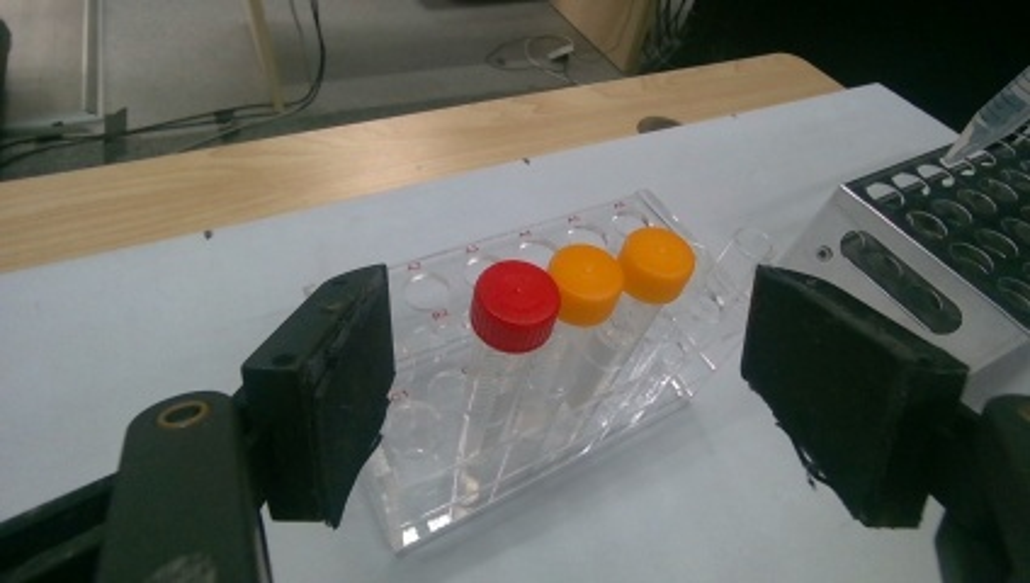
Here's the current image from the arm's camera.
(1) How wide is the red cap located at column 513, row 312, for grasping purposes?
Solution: 19 millimeters
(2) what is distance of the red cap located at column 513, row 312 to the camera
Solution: 121 millimeters
